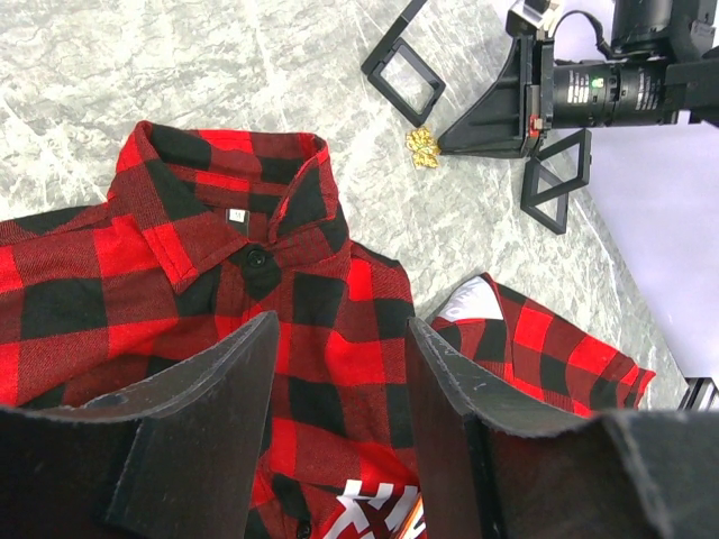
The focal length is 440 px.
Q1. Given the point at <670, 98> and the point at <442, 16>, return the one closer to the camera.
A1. point at <670, 98>

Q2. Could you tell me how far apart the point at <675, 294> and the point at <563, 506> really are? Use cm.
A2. 70.8

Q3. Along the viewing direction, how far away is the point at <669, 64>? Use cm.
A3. 35.6

